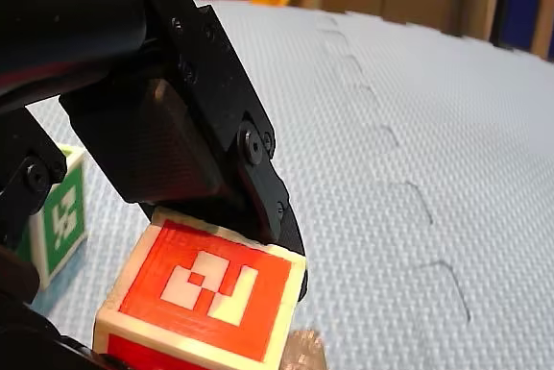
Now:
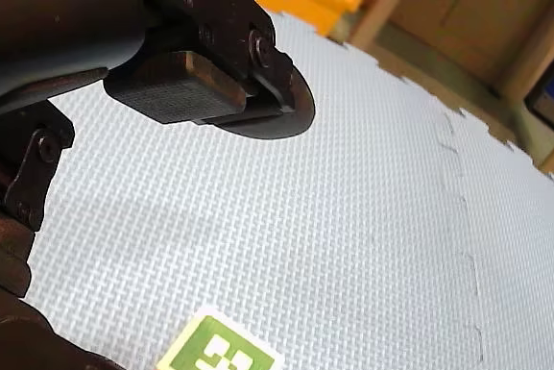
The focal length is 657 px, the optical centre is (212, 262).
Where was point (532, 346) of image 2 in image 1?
[462, 132]
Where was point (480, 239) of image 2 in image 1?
[376, 74]
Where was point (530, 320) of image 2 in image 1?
[454, 116]
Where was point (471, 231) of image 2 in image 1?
[364, 70]
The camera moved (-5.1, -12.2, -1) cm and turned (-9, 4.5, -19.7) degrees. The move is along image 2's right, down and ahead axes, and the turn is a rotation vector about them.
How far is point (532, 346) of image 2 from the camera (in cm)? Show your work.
Same point in image 1: (462, 132)
Lens distortion: too large to triangulate
Estimated depth ≈ 32.9 cm
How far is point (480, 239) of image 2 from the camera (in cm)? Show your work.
Same point in image 1: (376, 74)
Lens distortion: too large to triangulate
Estimated depth ≈ 37.2 cm
